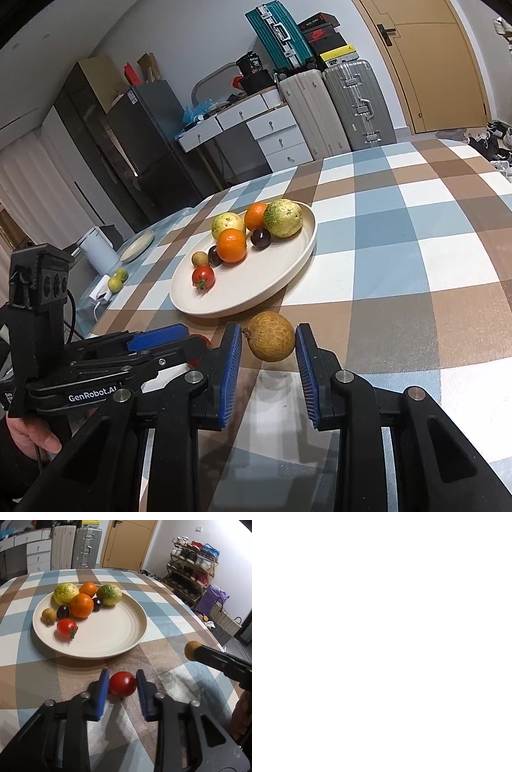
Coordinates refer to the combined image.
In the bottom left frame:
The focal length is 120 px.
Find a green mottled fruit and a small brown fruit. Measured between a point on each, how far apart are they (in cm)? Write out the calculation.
Green mottled fruit: pixel (109, 594), depth ~ 21.4 cm
Small brown fruit: pixel (48, 615), depth ~ 15.8 cm
Offset in the image plane ~ 10.2 cm
Depth offset = 21.4 - 15.8 = 5.6 cm
Total distance = sqrt(offset in the image plane**2 + depth offset**2) = sqrt(10.2**2 + 5.6**2) = 11.6 cm
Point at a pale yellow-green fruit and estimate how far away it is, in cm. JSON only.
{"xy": [66, 593], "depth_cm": 18.1}
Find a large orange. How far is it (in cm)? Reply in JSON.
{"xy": [81, 608], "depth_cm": 17.6}
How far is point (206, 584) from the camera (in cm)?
109.0
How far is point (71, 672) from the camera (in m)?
0.138
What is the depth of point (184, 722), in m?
0.060
